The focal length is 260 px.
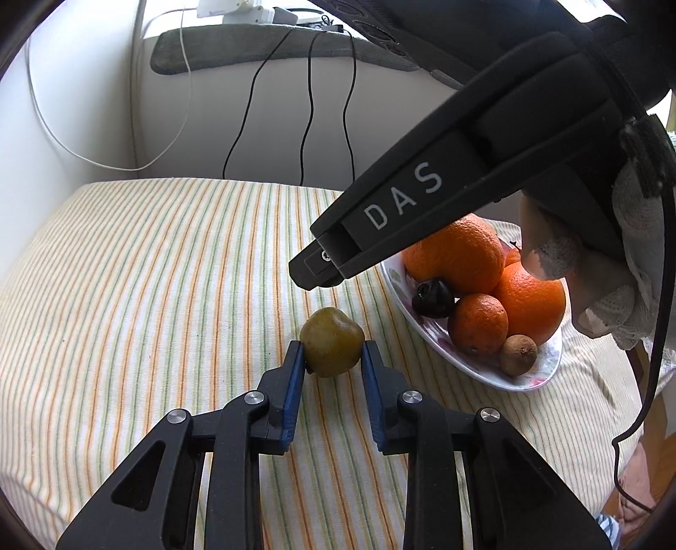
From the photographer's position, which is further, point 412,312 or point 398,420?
point 412,312

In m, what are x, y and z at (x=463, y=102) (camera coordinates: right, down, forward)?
(0.022, -0.031, 0.033)

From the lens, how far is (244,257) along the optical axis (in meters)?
0.177

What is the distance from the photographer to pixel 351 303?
6.79 inches

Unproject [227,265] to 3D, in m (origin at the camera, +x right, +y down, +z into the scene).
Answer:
(-0.073, -0.011, 0.170)

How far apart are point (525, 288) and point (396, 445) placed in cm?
13.5

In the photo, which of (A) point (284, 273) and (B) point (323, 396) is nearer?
(B) point (323, 396)

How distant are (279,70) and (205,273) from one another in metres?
0.313

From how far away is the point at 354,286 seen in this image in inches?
7.19

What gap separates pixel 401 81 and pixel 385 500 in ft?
1.560

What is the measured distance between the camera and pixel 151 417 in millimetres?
92

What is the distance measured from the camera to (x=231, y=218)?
20.1cm

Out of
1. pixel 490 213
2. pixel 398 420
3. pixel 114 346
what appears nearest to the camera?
pixel 398 420

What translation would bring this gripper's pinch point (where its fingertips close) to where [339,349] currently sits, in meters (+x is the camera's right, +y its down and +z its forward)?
(0.003, -0.005, -0.019)

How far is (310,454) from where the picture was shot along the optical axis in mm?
102

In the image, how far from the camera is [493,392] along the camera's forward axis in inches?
5.60

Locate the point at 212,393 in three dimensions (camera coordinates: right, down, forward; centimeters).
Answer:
(-6.1, 5.6, 11.2)

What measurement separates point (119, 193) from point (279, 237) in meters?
0.198

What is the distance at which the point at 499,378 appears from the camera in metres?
0.118

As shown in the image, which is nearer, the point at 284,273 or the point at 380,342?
the point at 380,342

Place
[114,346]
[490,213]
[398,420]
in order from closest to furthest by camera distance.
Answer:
[398,420], [114,346], [490,213]

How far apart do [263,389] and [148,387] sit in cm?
7.8

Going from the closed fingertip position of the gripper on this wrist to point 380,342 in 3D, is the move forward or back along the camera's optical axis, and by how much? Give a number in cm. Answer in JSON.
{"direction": "forward", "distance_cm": 2.6}

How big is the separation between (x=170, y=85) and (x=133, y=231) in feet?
0.931

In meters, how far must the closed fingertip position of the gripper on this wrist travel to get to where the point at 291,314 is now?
0.039

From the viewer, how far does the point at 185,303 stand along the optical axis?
0.142 m

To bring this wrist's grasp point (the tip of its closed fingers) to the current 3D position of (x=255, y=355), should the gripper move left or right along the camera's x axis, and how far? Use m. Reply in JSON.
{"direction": "left", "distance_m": 0.042}
